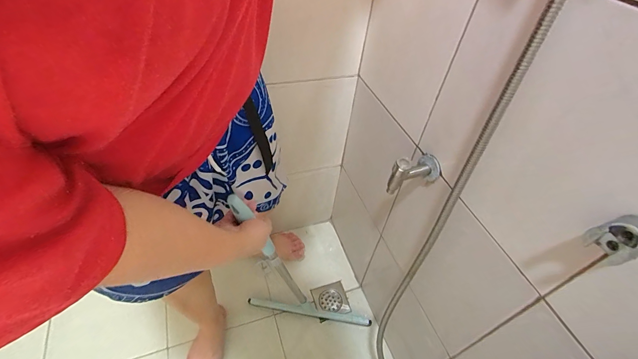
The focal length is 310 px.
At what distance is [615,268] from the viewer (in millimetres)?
316

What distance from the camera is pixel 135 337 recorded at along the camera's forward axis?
0.855 metres

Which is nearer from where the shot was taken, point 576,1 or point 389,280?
point 576,1

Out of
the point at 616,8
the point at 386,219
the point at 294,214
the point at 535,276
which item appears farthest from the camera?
the point at 294,214

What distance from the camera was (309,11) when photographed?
64.3 cm

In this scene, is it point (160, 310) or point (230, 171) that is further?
point (160, 310)

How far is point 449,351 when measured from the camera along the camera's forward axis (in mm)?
609

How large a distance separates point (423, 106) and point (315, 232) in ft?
2.210

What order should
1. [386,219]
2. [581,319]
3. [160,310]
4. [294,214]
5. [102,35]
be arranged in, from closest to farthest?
[102,35], [581,319], [386,219], [160,310], [294,214]

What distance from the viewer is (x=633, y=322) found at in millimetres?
315

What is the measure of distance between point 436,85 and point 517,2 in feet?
0.536

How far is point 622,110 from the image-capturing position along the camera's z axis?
28.6cm

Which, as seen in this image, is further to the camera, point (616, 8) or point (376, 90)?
point (376, 90)

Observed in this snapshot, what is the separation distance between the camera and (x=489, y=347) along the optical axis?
526 millimetres

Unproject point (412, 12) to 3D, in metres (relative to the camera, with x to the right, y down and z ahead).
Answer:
(0.158, -0.283, 0.530)

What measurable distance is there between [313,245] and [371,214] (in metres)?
0.324

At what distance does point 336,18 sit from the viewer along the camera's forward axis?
0.647m

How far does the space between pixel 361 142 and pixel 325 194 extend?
29.6 cm

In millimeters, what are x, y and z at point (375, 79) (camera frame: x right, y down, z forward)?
(124, -218, 684)

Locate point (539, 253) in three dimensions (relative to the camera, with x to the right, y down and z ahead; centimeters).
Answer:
(28.1, 9.5, 39.8)

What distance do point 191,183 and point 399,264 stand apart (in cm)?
52.7

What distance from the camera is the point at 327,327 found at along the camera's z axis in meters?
0.926

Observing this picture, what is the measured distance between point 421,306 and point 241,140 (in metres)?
0.526
